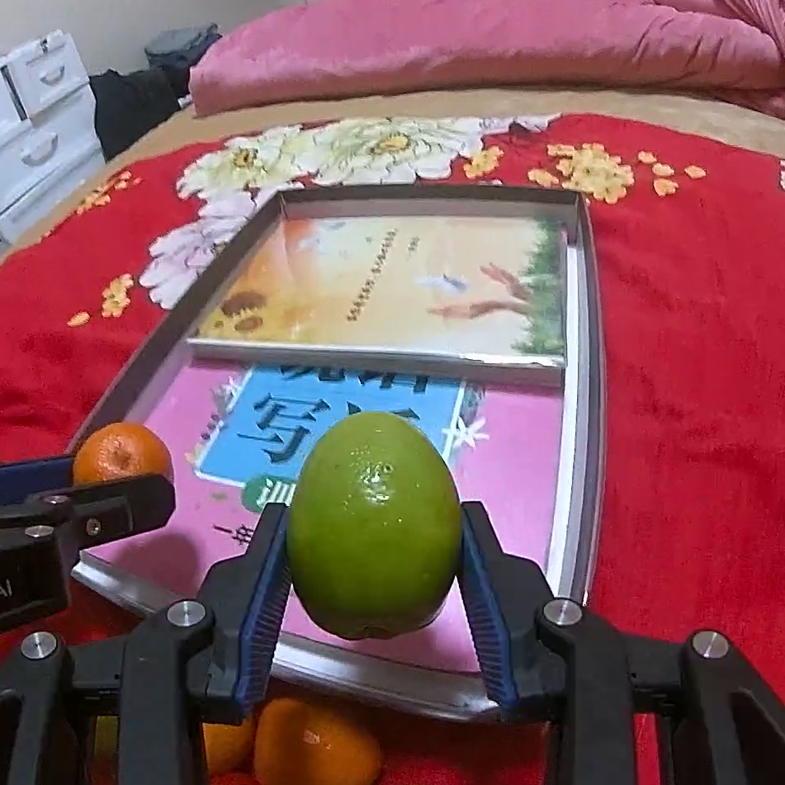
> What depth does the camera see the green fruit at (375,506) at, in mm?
~100 millimeters
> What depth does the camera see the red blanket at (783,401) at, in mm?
~182 millimeters
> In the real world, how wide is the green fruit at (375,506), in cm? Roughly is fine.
~4 centimeters
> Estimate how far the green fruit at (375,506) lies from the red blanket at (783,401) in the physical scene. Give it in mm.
~210 millimeters
